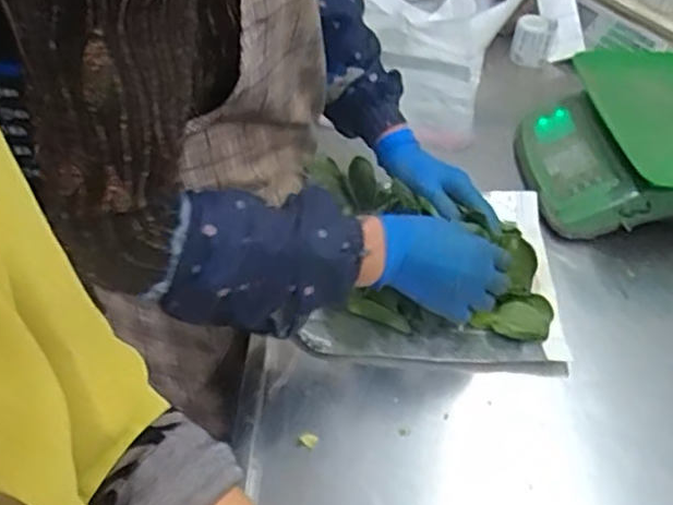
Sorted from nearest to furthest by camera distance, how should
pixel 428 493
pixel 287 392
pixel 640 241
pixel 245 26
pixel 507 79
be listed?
pixel 245 26 → pixel 428 493 → pixel 287 392 → pixel 640 241 → pixel 507 79

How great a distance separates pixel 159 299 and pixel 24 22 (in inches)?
8.57

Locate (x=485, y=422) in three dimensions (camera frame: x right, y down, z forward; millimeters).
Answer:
(143, 163, 689)

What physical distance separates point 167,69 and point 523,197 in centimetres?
53.8

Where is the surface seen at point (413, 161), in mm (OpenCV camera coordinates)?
(88, -103, 823)

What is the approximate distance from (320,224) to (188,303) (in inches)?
4.97

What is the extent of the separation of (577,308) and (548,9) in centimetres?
61.2

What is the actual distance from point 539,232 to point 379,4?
546mm

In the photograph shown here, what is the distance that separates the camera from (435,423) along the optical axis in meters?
0.69

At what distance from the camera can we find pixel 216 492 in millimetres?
388

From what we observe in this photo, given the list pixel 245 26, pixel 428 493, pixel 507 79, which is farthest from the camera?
pixel 507 79

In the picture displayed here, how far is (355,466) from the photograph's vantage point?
2.147ft

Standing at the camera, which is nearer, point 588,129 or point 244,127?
point 244,127

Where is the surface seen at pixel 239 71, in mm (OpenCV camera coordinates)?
(-76, -143, 574)

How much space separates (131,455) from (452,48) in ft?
2.99

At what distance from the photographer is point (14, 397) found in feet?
0.78

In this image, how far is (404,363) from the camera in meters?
0.73

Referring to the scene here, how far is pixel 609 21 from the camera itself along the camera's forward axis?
3.684 feet

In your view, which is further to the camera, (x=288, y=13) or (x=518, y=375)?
(x=518, y=375)

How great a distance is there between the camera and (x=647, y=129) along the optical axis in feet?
2.84

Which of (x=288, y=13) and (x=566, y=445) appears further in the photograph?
(x=566, y=445)

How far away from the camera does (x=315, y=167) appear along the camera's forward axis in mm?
797

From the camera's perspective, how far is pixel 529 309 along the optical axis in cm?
76.3
